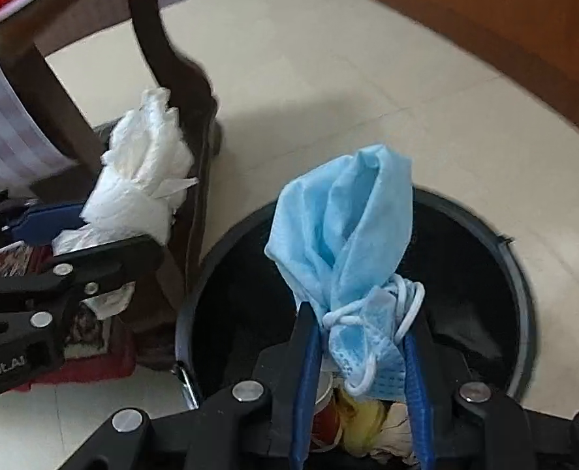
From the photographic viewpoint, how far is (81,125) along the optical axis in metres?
0.30

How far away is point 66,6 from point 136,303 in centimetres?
29.0

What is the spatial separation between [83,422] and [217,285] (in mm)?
397

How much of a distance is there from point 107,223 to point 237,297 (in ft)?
0.62

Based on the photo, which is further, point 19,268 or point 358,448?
point 19,268

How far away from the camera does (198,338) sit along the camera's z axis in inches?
10.89

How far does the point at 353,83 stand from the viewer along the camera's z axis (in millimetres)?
851

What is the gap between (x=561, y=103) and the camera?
62.5 centimetres

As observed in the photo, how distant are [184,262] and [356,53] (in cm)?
72.8

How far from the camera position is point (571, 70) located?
557mm

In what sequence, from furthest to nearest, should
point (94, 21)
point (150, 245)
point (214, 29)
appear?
1. point (214, 29)
2. point (94, 21)
3. point (150, 245)

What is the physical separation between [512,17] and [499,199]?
0.41 meters

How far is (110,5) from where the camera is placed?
1.942 ft

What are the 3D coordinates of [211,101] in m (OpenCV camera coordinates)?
(-0.155, -0.249, 0.724)

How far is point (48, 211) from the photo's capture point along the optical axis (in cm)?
16.0

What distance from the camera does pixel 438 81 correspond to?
2.623 feet

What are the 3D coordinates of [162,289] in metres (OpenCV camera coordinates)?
(-0.131, 0.056, 0.394)

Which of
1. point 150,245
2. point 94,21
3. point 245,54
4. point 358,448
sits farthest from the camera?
point 245,54

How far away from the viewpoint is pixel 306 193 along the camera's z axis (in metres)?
0.12

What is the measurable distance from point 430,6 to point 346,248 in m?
1.05

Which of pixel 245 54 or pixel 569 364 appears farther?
pixel 245 54

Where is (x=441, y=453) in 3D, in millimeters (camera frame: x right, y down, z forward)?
(27, 42, 63)

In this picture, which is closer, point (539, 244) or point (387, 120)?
point (539, 244)
